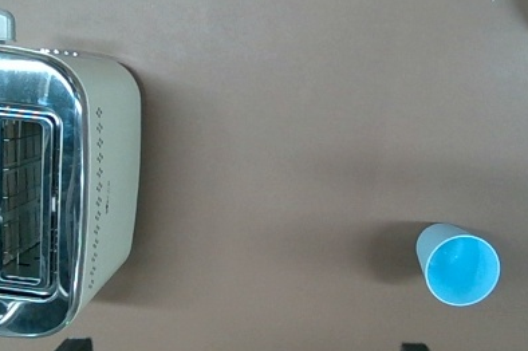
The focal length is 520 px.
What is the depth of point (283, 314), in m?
0.64
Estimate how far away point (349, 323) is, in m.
0.64
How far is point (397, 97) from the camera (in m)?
0.59
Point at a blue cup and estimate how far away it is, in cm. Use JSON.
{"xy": [458, 261], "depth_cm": 59.1}
